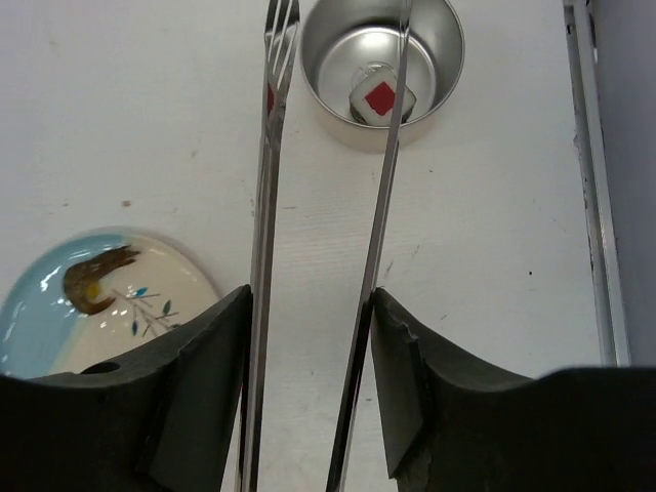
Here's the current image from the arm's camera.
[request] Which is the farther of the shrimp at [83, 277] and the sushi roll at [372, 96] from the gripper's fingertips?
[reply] The shrimp.
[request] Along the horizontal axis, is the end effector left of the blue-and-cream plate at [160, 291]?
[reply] Nope.
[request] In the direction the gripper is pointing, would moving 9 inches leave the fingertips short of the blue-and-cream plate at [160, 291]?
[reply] Nope.
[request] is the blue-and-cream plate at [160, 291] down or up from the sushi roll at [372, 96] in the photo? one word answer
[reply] Down.
